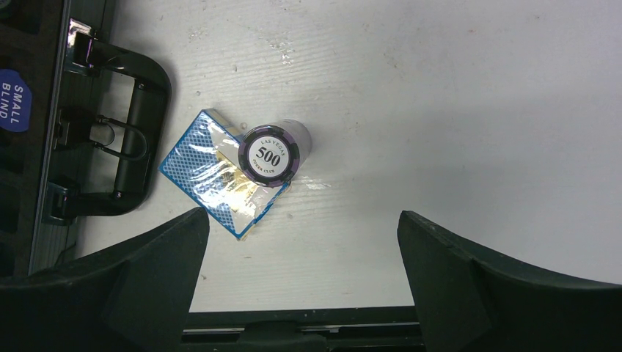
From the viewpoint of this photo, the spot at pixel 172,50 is 10.2 in away.
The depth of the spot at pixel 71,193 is 9.8 in.
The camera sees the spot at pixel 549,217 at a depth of 10.2 in.
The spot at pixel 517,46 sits 9.2 in from the camera.
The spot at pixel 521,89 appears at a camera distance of 9.4 in.
